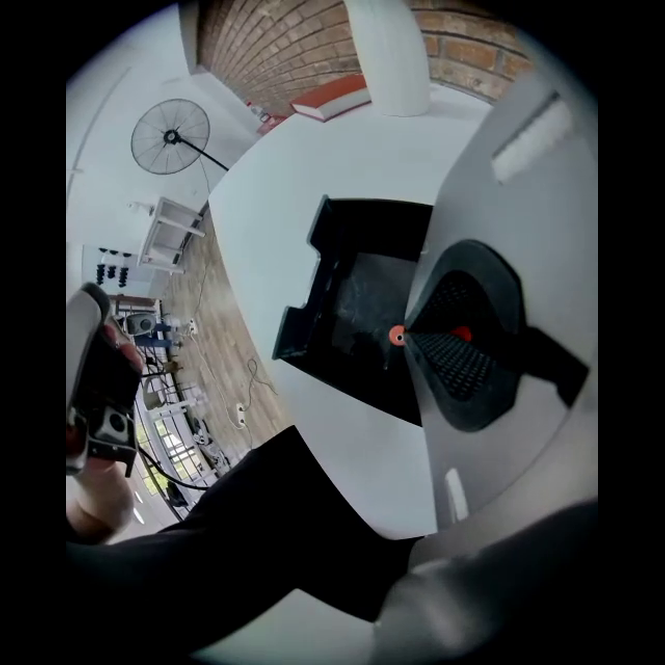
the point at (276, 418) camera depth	1072 millimetres
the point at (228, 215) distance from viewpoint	222 millimetres
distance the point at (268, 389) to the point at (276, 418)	236 millimetres
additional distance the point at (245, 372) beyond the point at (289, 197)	1039 millimetres
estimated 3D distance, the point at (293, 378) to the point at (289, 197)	226 millimetres
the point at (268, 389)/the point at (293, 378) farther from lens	the point at (268, 389)
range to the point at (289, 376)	163 millimetres
